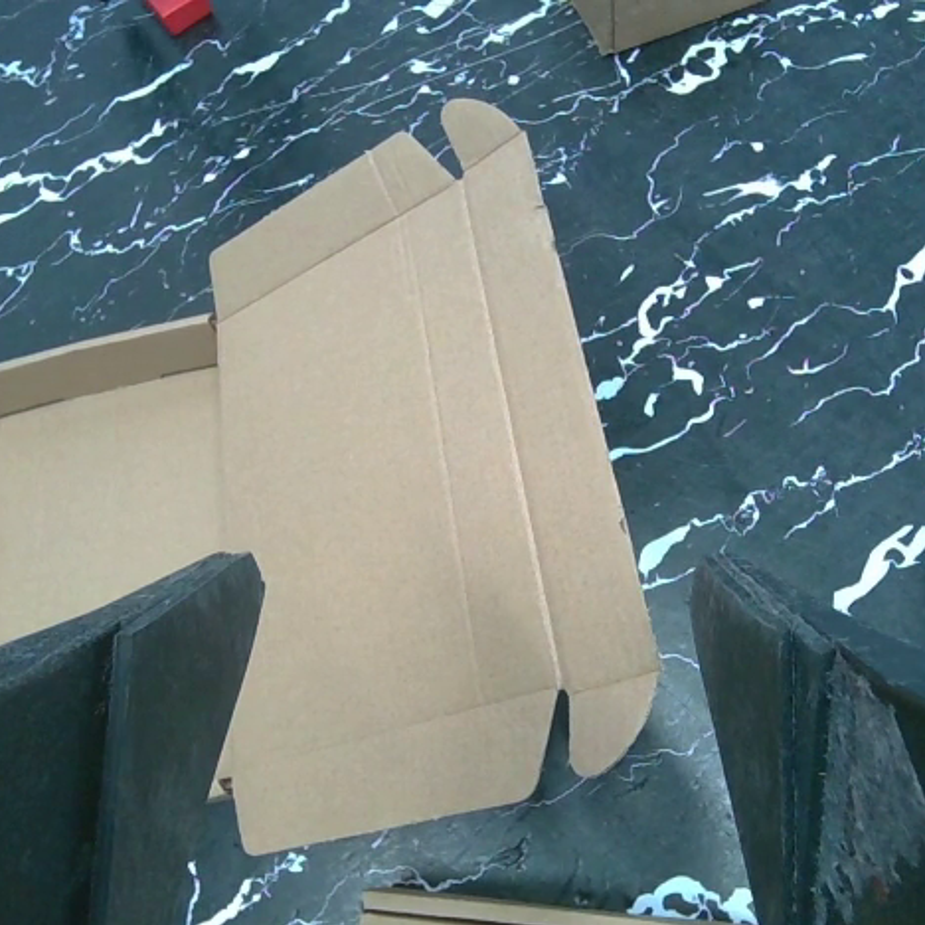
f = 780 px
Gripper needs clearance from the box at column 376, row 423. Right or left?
Right.
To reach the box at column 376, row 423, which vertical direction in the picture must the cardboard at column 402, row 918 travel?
Up.
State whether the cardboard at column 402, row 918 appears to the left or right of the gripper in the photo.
Left.
